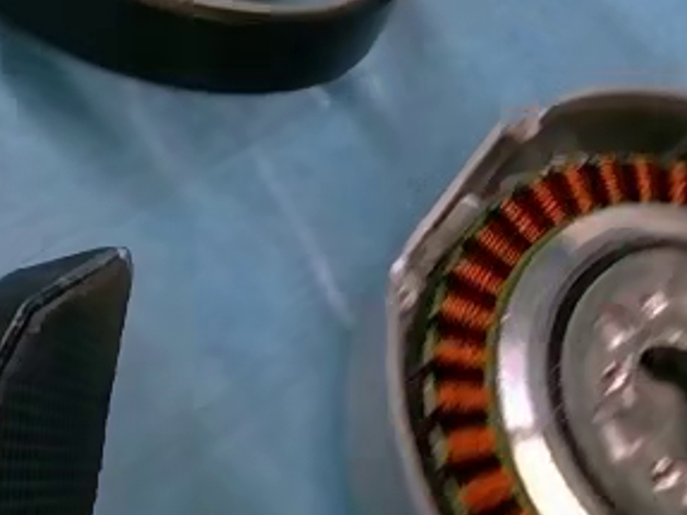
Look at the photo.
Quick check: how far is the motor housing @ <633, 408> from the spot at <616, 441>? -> 0.006 metres
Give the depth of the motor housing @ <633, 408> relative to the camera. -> 0.134 metres
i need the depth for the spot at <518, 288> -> 0.136 metres
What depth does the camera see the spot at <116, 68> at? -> 0.142 metres
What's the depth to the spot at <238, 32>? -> 0.141 metres
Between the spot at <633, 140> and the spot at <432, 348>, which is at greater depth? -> The spot at <633, 140>
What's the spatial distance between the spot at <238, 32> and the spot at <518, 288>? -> 0.056 metres
